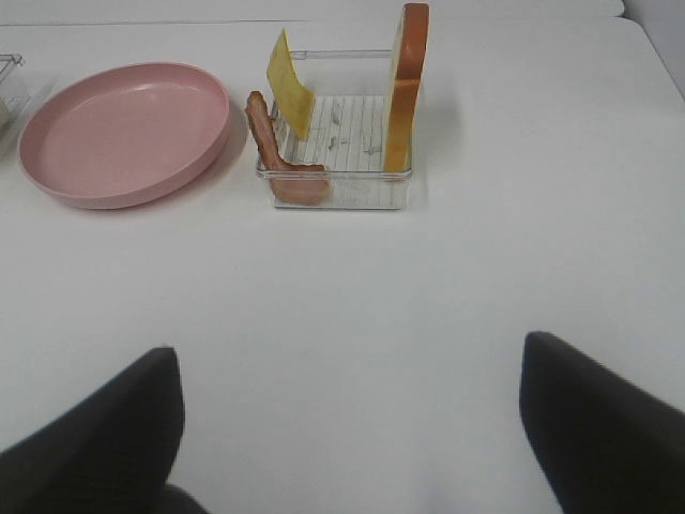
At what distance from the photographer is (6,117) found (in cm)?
59.6

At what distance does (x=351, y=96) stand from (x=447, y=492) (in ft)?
1.35

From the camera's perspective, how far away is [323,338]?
15.61 inches

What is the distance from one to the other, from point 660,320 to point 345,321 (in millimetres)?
228

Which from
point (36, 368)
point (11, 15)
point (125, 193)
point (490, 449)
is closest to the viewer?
point (490, 449)

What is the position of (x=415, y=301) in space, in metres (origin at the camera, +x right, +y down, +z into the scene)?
(0.057, 0.049, 0.413)

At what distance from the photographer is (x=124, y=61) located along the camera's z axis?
0.67m

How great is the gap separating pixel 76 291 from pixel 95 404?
0.39m

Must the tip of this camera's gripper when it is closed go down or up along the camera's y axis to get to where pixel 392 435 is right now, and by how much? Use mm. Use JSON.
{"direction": "down", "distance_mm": 96}

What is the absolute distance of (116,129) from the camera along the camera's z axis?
1.857ft

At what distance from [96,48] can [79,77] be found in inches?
2.51

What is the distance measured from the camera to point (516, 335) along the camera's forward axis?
1.274 ft

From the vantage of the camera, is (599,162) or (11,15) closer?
(599,162)

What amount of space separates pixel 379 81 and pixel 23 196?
0.37m

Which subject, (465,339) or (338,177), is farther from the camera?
(338,177)

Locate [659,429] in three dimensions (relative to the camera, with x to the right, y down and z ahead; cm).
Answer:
(4.6, 2.8, 7.8)

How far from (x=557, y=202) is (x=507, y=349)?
0.16m

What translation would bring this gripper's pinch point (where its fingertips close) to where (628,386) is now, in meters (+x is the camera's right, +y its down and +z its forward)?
(0.049, -0.006, -0.028)

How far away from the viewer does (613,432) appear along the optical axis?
0.09m

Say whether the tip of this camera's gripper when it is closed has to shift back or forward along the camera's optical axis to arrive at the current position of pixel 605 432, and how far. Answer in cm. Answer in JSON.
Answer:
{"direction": "back", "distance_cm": 3.3}

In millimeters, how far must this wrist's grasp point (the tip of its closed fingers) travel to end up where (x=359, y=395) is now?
257

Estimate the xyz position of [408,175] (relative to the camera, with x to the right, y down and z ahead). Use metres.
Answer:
(0.055, -0.052, 0.444)

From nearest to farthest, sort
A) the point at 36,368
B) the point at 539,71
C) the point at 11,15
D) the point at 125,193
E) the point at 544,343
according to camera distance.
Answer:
the point at 544,343
the point at 36,368
the point at 125,193
the point at 539,71
the point at 11,15

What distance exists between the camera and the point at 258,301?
42.2cm

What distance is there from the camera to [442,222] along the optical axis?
18.27 inches

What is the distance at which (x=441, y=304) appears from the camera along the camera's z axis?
40.9 cm

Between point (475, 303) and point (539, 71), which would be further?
point (539, 71)
